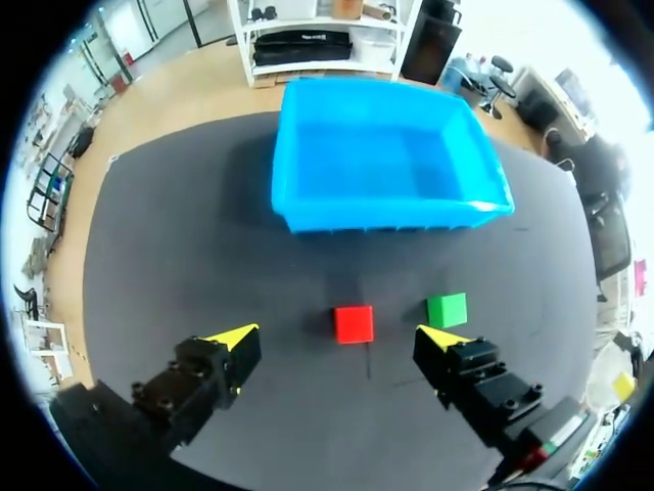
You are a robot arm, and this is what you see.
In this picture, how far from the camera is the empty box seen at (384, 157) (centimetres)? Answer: The camera is 23.8 centimetres from the empty box seen at (384, 157).
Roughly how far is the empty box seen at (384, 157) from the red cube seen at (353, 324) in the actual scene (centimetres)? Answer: That's roughly 19.2 centimetres.
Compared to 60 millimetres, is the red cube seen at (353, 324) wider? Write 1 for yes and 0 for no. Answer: 0
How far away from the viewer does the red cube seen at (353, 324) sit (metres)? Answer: Somewhere near 0.167 metres.
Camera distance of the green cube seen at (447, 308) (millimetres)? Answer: Looks like 174 millimetres.
